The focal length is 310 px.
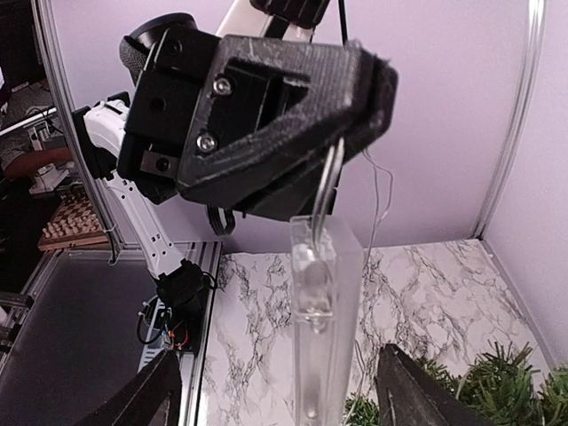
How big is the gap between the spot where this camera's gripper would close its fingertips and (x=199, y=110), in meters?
0.093

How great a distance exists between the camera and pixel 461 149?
0.626m

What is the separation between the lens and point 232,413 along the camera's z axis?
0.432 meters

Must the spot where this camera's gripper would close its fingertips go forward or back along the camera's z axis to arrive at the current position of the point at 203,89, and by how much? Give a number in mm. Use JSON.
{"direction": "forward", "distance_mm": 18}

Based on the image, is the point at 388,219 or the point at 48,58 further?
the point at 388,219

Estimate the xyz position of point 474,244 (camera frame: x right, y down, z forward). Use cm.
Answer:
(54.1, 9.2, 71.3)

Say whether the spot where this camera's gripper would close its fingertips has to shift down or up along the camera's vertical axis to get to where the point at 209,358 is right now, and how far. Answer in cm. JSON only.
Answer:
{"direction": "down", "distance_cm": 22.6}

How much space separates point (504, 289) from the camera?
581mm

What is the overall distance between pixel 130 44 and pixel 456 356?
0.668 m

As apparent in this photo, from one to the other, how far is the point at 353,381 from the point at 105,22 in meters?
0.805

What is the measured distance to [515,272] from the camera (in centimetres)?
60.1

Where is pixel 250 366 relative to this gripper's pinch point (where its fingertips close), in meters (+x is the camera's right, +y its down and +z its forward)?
(-0.048, 0.230, 0.413)

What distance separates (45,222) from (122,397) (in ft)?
3.754

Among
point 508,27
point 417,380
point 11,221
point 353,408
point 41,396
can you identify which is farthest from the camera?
point 11,221

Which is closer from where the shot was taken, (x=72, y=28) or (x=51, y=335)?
(x=72, y=28)

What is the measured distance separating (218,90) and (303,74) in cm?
4.4

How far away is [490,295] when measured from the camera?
1.885 feet

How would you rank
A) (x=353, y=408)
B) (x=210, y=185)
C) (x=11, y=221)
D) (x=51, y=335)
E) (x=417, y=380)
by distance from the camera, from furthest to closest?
(x=11, y=221)
(x=51, y=335)
(x=353, y=408)
(x=210, y=185)
(x=417, y=380)

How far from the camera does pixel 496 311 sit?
53.7 centimetres

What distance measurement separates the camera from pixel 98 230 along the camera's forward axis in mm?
798

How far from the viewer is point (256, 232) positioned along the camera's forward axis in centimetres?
75.3

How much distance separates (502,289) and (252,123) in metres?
0.766

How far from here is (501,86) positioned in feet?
1.739

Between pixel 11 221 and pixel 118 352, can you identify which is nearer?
pixel 118 352

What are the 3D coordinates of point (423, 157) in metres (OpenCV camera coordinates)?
(0.337, -0.122, 0.640)

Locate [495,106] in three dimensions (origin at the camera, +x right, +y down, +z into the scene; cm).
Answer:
(51.2, -24.4, 55.9)
